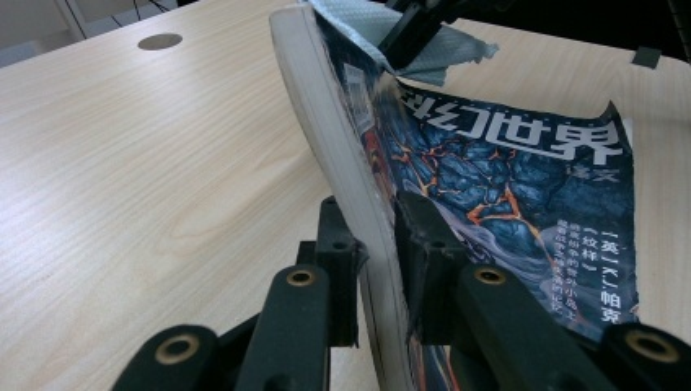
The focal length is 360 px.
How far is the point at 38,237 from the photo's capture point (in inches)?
8.05

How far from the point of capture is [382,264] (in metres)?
0.085

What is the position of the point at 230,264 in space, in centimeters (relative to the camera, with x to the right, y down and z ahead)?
(-6.2, 3.7, 19.0)

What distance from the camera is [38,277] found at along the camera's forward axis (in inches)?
7.29

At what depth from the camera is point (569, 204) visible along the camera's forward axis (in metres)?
0.215

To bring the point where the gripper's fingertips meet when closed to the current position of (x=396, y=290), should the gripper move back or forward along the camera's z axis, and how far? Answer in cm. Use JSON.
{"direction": "back", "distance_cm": 2.9}

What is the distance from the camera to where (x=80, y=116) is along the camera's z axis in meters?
0.296

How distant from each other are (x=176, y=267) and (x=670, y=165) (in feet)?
1.079

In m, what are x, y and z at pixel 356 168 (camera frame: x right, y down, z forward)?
(0.002, -0.006, 0.083)

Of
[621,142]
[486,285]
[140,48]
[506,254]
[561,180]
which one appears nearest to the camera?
[486,285]

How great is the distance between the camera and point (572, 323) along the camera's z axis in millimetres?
162

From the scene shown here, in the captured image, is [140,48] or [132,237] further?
[140,48]

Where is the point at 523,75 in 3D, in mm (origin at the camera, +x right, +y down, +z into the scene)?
(174, -117, 344)

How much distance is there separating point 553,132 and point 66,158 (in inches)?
14.34

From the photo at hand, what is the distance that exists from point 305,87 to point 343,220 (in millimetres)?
34

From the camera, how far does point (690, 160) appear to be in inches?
9.85

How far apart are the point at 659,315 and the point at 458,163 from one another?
12.8cm

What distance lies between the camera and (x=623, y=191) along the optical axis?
0.224 m

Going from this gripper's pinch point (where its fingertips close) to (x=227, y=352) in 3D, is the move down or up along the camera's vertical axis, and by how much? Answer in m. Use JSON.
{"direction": "down", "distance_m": 0.020}

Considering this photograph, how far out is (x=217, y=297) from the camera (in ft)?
0.577

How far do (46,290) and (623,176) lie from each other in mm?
348

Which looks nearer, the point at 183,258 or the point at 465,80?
the point at 183,258

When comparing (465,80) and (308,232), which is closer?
(308,232)

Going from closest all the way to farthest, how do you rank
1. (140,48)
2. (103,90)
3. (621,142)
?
(621,142) < (103,90) < (140,48)

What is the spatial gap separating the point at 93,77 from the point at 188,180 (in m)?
0.209

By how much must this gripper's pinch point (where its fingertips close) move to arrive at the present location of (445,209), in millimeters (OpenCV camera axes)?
(49, 1, 93)

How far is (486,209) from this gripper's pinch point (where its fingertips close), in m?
0.121
